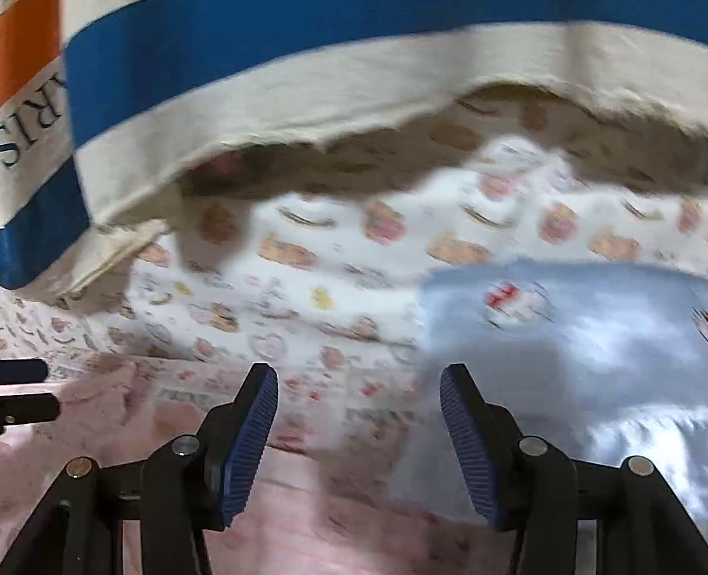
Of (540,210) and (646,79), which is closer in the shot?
(646,79)

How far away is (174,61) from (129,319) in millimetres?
287

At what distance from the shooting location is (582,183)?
23.9 cm

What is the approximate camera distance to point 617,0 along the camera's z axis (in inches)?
4.50

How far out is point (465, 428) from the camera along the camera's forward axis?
0.088 meters

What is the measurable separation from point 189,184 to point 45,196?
4.97 inches

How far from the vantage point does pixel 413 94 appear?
5.97 inches

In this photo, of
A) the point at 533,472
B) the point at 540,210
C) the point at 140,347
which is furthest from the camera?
the point at 140,347

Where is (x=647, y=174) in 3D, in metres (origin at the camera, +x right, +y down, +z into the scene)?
(0.257, -0.096, 0.252)

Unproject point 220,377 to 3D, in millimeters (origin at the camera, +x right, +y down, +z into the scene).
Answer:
(-126, 85, 339)

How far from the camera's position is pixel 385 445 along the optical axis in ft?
0.863

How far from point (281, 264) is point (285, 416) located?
0.403 ft

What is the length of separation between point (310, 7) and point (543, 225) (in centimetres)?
18.8

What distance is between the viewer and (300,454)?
0.859 ft

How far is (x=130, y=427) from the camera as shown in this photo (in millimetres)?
286

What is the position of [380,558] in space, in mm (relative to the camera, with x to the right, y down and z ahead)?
(15, 163, 187)

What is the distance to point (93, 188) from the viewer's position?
0.529ft

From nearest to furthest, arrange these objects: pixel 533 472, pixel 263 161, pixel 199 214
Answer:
1. pixel 533 472
2. pixel 199 214
3. pixel 263 161

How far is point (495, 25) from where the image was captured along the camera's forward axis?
169 mm

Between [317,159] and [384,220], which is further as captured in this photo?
[317,159]

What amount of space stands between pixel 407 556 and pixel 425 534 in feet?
0.060

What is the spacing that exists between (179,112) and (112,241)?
0.548 feet

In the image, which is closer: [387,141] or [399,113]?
[399,113]
